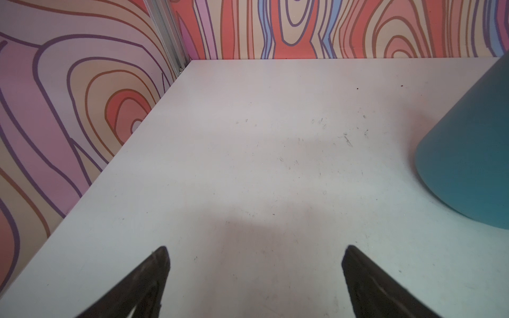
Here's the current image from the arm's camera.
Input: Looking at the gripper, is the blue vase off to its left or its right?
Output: Right
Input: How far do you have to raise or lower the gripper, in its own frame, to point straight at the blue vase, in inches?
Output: 1.1 inches up
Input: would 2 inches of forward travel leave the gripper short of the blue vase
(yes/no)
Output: Yes
